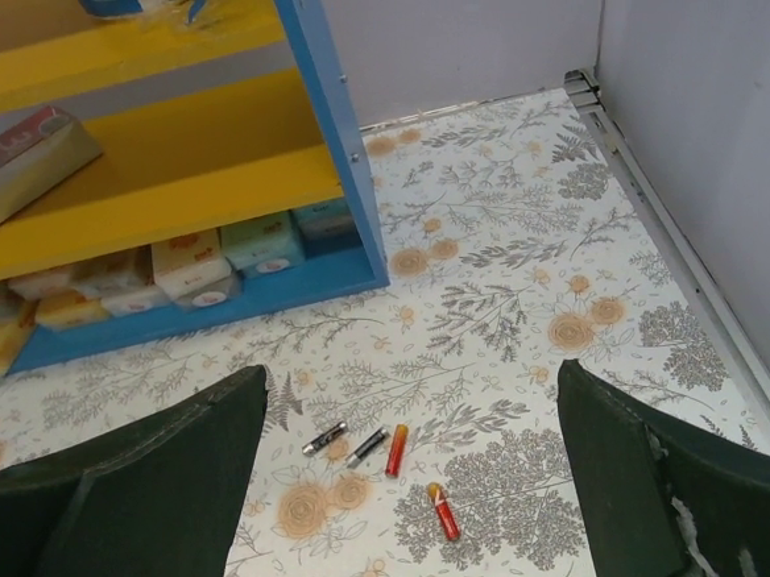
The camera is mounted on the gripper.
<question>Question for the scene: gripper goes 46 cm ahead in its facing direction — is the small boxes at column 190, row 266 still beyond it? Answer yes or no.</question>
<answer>No.</answer>
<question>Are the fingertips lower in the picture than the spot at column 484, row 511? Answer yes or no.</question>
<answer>No.</answer>
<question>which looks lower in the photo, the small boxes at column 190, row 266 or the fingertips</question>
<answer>The fingertips.</answer>
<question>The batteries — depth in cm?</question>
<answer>43</answer>
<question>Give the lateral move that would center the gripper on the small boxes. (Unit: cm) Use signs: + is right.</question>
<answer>-22</answer>
